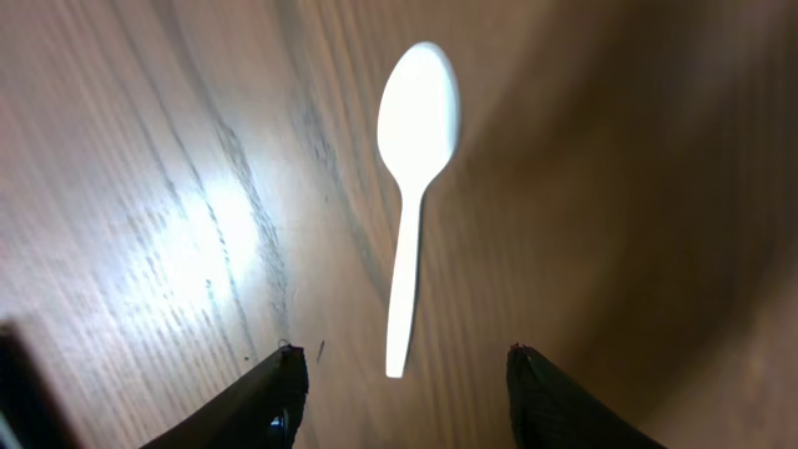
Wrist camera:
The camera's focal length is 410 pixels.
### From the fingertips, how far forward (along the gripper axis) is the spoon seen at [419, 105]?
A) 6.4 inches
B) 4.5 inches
B) 4.5 inches

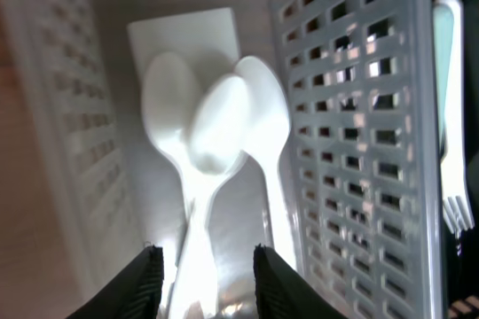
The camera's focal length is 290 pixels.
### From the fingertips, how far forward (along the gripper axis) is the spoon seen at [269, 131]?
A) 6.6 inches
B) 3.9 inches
B) 3.9 inches

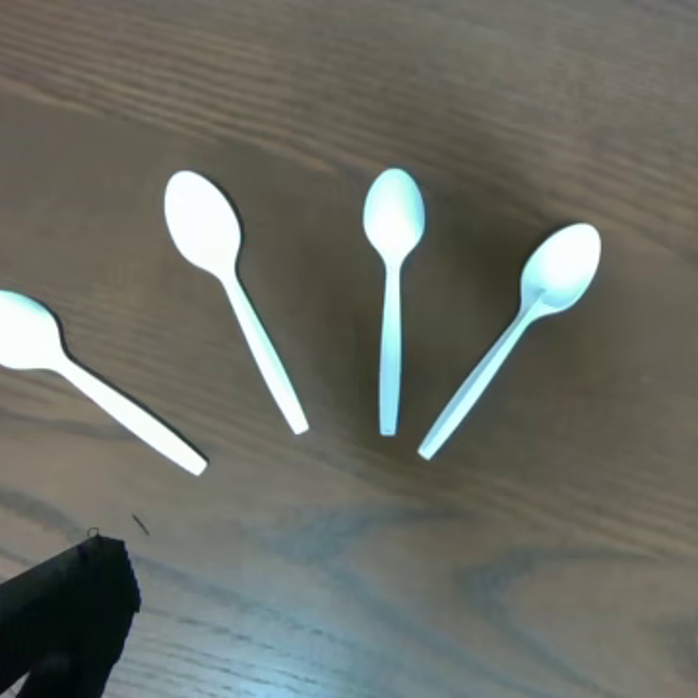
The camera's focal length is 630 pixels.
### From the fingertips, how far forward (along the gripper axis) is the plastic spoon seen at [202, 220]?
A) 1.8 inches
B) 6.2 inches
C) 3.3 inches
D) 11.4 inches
D) 11.4 inches

